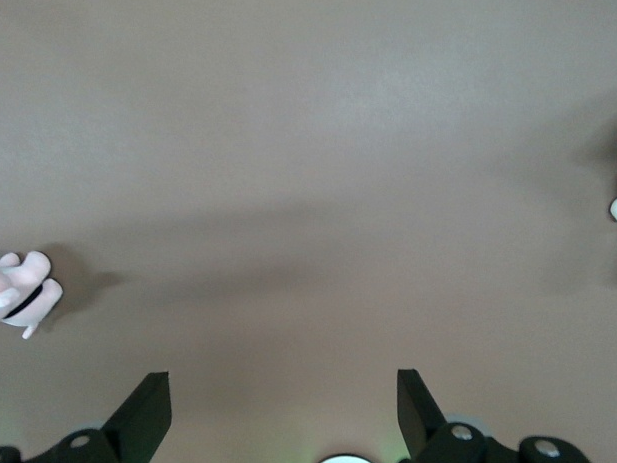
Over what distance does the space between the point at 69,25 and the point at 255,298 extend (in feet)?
1.626

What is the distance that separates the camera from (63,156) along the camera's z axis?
610 mm

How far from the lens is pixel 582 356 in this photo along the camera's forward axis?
0.621 metres

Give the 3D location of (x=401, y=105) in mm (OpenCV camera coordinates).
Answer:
(135, -182, 560)

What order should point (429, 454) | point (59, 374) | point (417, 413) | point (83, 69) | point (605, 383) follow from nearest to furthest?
1. point (429, 454)
2. point (417, 413)
3. point (83, 69)
4. point (605, 383)
5. point (59, 374)

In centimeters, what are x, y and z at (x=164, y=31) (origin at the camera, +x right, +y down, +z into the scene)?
(-20.9, -29.1, 56.1)

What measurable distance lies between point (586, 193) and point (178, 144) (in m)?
0.617

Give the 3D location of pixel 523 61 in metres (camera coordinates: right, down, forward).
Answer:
(0.300, -0.237, 0.536)

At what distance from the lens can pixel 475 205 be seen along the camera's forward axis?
583mm

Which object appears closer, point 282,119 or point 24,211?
point 282,119

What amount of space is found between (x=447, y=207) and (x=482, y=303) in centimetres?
16.8

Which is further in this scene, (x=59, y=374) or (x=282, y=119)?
(x=59, y=374)

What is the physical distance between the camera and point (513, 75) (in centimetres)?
54.1

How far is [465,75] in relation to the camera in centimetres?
54.6

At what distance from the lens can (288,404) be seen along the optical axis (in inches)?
26.61

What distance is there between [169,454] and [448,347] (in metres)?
0.548

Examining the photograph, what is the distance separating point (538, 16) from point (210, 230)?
0.560 meters

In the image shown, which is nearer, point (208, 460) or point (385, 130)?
point (385, 130)

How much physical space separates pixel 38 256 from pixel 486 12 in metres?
0.773

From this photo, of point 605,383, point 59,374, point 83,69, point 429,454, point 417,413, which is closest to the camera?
point 429,454

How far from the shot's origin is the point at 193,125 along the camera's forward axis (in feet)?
1.925

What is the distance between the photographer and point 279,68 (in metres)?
0.561

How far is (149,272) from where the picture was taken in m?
0.641
